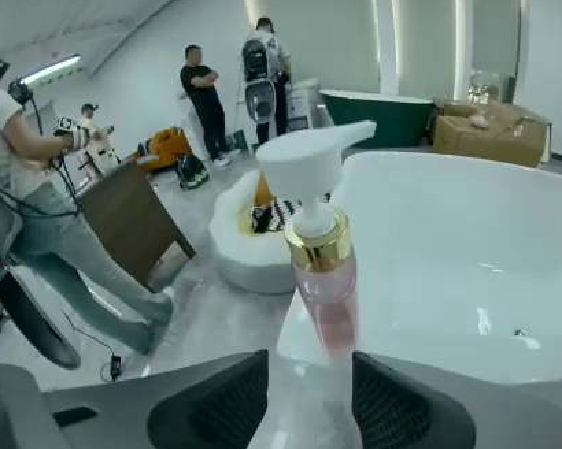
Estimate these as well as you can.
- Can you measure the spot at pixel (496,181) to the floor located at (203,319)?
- ~137.0 cm.
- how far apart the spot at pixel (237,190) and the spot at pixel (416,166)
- ~100.2 cm.
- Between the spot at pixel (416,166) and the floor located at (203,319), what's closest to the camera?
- The spot at pixel (416,166).
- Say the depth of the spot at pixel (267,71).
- ~188.4 cm.
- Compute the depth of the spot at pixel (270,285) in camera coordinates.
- ~94.6 cm.
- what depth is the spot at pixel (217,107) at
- ~262.4 cm.
